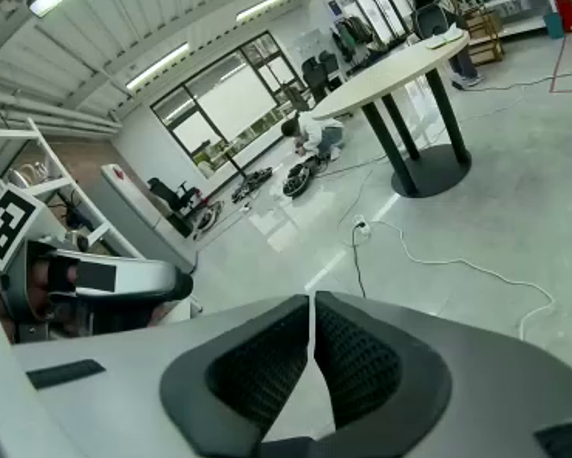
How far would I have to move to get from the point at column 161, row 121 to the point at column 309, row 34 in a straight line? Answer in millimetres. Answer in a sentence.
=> The estimated distance from the point at column 309, row 34 to the point at column 161, row 121 is 4247 millimetres.
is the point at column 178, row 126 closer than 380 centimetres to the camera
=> No
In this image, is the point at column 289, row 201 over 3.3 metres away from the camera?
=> No
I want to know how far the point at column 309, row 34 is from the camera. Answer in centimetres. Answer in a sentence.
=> In this image, the depth of the point at column 309, row 34 is roughly 455.1 centimetres.
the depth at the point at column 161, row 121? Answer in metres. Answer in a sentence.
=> The camera sees the point at column 161, row 121 at a depth of 4.834 metres.
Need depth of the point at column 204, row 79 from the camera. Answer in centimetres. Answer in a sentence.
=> The point at column 204, row 79 has a depth from the camera of 483.6 centimetres.
